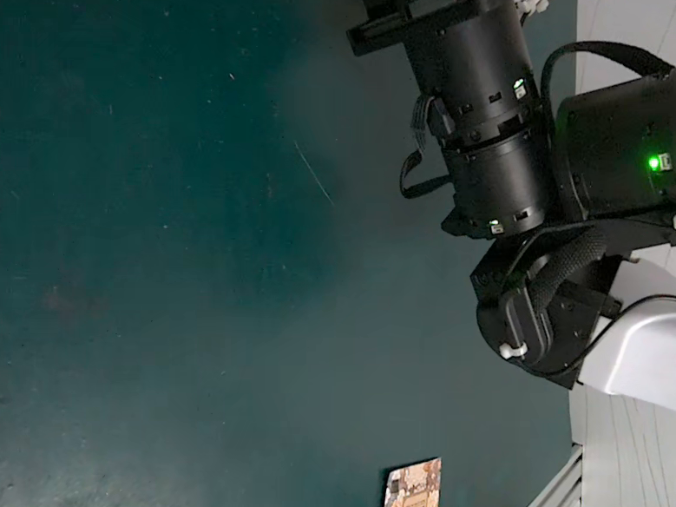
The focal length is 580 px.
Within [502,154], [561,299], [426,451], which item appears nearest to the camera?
[502,154]

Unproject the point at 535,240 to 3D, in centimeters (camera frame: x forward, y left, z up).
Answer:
(27.3, -9.7, 0.6)

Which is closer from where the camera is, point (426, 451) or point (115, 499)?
point (115, 499)

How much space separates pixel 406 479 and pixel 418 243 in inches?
6.27

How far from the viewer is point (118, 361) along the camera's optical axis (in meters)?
0.245

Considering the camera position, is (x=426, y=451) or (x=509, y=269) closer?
(x=509, y=269)

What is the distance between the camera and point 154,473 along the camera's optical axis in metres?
0.258

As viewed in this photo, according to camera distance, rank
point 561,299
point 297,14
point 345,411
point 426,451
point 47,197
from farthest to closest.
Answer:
point 426,451
point 345,411
point 297,14
point 561,299
point 47,197

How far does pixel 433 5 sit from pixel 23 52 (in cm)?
15.5

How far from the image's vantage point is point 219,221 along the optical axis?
28.4 cm

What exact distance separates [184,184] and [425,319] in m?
0.223

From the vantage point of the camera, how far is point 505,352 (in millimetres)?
289

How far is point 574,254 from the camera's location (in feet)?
0.869

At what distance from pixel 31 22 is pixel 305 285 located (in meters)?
0.166

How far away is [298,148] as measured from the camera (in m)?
0.324

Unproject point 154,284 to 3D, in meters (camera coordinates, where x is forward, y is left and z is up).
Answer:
(0.258, 0.075, -0.013)

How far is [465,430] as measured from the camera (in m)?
0.487

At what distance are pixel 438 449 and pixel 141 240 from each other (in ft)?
0.969

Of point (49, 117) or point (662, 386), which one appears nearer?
point (49, 117)

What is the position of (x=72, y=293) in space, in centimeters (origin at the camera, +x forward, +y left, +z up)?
(23.2, 9.7, -1.5)

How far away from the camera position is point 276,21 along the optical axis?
31.0 centimetres

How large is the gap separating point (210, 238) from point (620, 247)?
0.623 feet

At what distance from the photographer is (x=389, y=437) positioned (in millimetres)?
396
